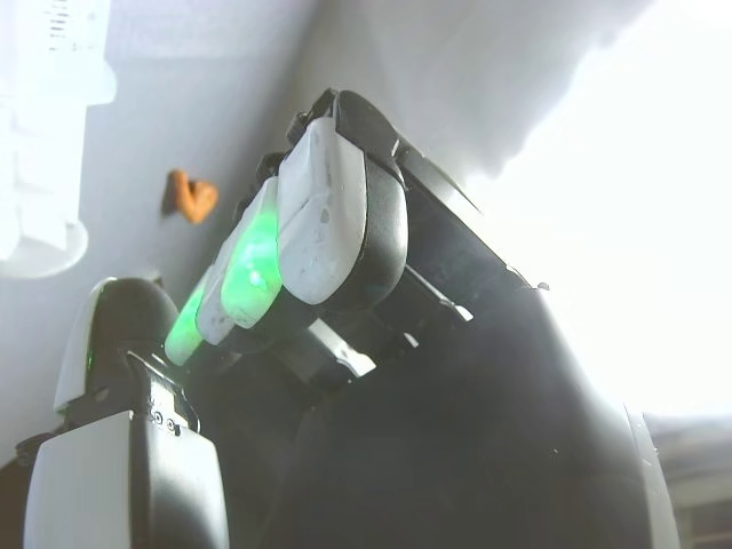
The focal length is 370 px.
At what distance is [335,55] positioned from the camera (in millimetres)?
419

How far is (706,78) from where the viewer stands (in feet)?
1.184

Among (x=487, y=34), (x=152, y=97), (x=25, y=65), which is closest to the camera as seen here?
(x=25, y=65)

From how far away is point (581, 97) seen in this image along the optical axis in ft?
1.316

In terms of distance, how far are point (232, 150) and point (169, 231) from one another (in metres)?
0.118

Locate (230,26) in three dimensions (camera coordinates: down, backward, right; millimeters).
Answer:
(-205, -291, -125)

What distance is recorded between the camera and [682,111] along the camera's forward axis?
1.261 ft

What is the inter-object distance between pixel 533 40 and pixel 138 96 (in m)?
0.367

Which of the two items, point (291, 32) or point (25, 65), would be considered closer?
point (25, 65)

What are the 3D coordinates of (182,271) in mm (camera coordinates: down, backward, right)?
(-19, -522, -289)

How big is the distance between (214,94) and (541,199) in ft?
1.274

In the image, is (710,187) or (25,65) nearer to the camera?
(25,65)

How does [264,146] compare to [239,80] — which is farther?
[264,146]

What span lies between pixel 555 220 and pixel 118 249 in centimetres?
51.0

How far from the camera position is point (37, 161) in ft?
0.630

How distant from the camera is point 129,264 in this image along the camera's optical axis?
1.330 feet

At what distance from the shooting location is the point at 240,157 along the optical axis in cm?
44.2

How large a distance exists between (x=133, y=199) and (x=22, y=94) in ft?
0.617

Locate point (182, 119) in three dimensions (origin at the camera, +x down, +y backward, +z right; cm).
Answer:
(-14.4, -32.1, -17.8)

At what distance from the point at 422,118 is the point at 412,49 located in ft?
0.235

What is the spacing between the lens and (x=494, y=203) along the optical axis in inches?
19.39

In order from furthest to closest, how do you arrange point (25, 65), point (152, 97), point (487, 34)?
point (487, 34) > point (152, 97) > point (25, 65)

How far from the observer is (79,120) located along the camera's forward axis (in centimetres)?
19.1
